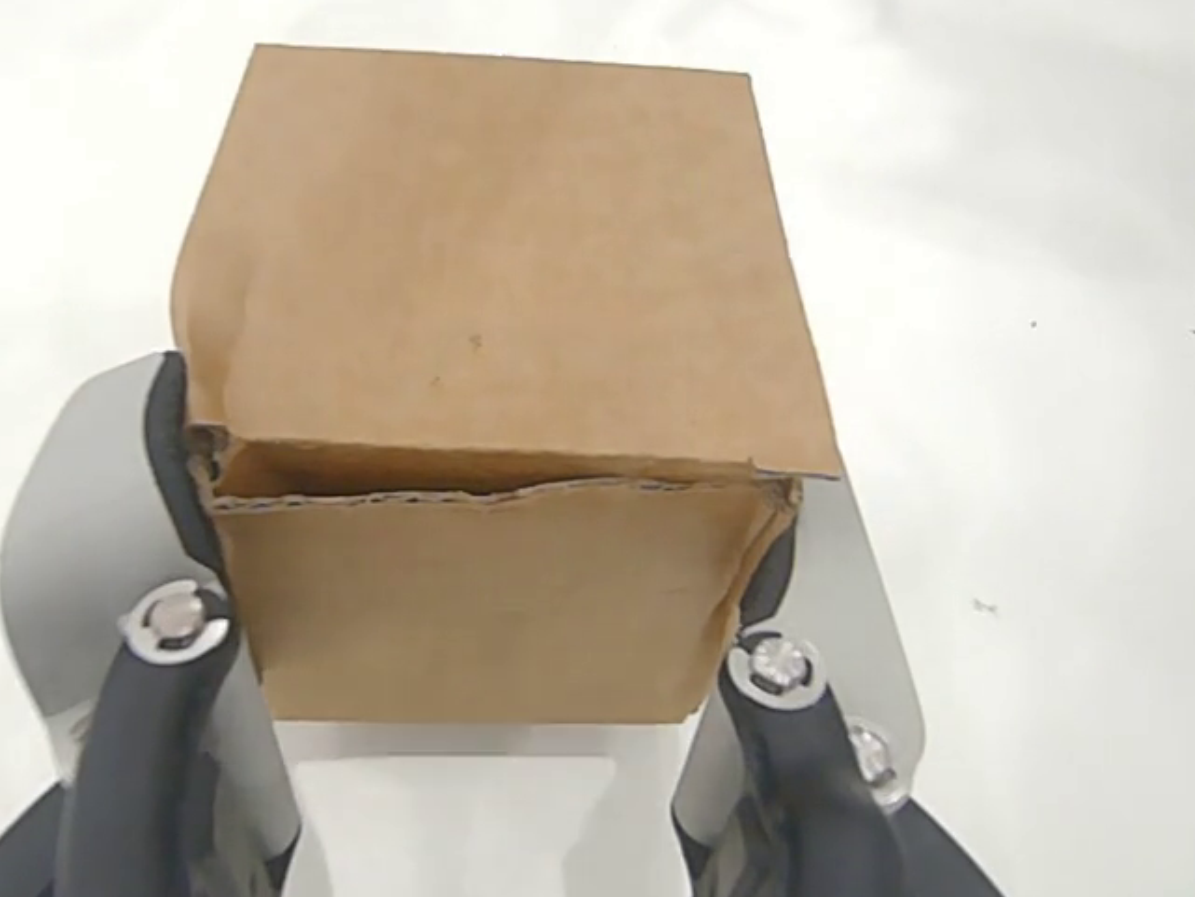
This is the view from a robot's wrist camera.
The width across the carton at 511,413 works out to 75 mm.
